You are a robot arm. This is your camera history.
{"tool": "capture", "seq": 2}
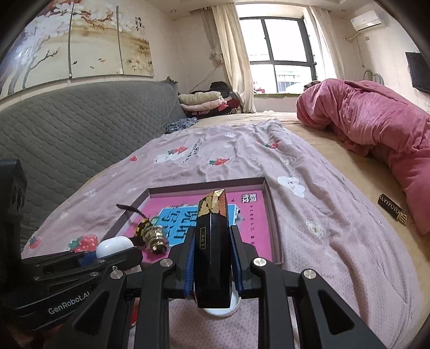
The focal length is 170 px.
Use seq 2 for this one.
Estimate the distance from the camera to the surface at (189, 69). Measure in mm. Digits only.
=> 2481
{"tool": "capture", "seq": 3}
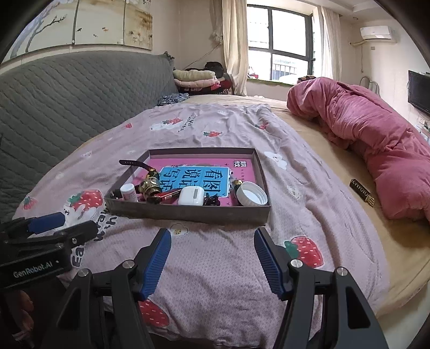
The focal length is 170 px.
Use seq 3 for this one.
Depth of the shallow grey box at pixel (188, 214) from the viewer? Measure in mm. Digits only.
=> 254
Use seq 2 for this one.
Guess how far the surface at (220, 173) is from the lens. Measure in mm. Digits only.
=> 484
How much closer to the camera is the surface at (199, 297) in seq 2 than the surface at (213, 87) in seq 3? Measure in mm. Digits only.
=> 1729
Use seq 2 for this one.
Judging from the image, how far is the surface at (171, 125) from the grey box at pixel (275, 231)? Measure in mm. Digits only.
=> 1453
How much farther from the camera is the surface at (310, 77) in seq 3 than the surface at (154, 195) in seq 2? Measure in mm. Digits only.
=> 1818
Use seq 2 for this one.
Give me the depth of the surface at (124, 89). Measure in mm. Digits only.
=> 995
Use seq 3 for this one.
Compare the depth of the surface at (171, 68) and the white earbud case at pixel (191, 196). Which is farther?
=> surface at (171, 68)
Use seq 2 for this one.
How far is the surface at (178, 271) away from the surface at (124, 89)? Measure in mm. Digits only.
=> 1331
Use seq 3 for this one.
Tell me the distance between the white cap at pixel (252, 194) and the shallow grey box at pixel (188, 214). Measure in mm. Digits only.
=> 107
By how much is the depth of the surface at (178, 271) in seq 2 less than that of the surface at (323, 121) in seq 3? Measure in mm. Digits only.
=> 672
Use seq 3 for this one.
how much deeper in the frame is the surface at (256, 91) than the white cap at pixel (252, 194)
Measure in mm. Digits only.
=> 2365
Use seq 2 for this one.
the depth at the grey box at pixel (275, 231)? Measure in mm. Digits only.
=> 224
